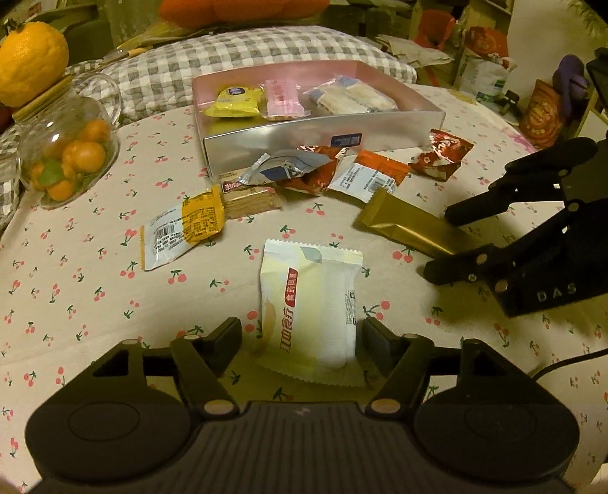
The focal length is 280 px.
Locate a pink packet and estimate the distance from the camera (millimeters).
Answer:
[283, 100], 275 millimeters

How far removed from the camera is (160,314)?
0.165 meters

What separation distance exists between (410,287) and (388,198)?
6.7 cm

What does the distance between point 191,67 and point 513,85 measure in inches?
70.20

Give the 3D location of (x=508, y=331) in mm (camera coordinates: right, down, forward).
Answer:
(145, 51, 154)

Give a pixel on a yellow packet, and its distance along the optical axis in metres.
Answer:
(234,102), 0.282 metres

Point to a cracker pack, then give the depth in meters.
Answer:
[251, 200], 0.205 meters

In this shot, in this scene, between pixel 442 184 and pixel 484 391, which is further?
pixel 442 184

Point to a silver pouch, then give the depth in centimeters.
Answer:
[285, 167], 18.4 centimeters

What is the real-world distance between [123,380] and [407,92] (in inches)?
14.98

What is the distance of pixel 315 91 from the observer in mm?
326

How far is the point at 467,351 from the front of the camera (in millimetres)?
77

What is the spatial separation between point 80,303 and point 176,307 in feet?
0.289

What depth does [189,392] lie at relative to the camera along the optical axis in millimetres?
65

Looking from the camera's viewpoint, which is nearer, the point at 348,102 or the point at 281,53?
the point at 348,102

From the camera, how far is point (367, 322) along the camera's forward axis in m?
0.136

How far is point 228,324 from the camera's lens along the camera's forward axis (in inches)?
5.28

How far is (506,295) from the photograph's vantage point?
0.349 ft

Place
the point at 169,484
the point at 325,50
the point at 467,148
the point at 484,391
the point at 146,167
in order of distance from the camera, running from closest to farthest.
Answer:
1. the point at 169,484
2. the point at 484,391
3. the point at 467,148
4. the point at 146,167
5. the point at 325,50

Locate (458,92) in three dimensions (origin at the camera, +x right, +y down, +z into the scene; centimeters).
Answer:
(32.1, -33.9, 44.1)

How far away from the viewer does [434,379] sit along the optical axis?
5.55 inches

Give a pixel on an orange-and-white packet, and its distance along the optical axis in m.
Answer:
(182,232), 0.185 m
